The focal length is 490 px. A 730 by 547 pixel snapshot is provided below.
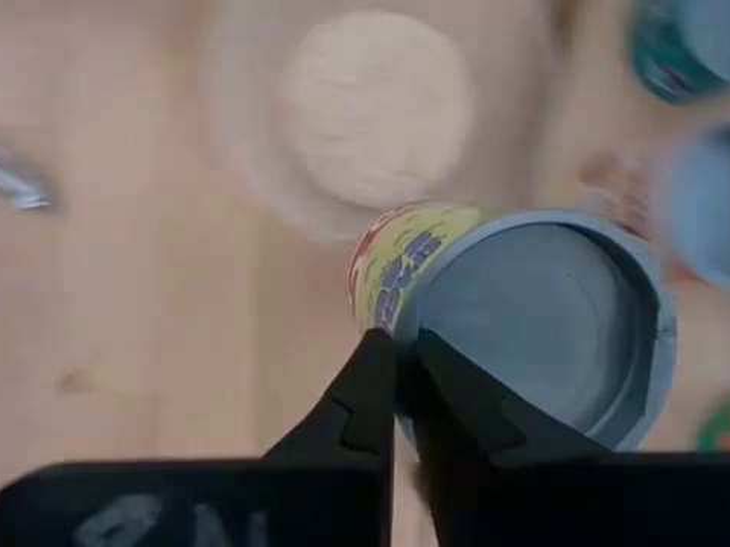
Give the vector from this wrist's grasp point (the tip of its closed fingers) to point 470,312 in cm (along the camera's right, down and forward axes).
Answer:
(1.6, -1.0, 0.4)

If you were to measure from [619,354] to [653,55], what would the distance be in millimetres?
185

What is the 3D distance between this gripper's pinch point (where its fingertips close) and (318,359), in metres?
0.159

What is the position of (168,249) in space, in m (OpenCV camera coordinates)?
(-0.099, -0.012, 0.246)

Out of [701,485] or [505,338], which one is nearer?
[701,485]

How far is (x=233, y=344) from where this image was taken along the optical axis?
0.832ft

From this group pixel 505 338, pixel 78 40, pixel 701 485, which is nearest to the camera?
pixel 701 485

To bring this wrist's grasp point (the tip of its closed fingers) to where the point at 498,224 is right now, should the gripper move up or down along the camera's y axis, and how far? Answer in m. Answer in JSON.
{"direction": "up", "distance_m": 0.029}

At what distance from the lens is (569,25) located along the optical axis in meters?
0.236

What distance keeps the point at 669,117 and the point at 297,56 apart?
0.610 feet

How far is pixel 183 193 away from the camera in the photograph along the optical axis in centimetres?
24.6

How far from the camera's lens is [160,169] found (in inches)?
9.56

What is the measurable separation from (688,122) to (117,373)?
0.311m

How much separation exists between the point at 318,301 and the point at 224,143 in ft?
0.308

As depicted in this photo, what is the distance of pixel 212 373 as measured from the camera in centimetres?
25.2

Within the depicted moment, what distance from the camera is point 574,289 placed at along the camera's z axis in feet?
0.379

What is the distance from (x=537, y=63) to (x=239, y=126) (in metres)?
0.151

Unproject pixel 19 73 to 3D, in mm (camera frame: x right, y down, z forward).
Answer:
(-164, -95, 229)

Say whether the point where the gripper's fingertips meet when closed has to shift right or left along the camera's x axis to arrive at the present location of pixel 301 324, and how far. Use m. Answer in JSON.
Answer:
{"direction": "left", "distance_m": 0.042}

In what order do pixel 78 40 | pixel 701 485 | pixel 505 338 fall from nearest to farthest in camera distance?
pixel 701 485 → pixel 505 338 → pixel 78 40

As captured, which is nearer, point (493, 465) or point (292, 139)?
point (493, 465)

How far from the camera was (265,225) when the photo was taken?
254 millimetres

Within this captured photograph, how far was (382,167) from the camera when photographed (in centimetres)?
25.2

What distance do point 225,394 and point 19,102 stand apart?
17.3 centimetres

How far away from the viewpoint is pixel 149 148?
242mm

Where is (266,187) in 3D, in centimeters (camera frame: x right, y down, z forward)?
(-5.1, -4.4, 25.3)

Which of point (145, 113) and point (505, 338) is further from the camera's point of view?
point (145, 113)
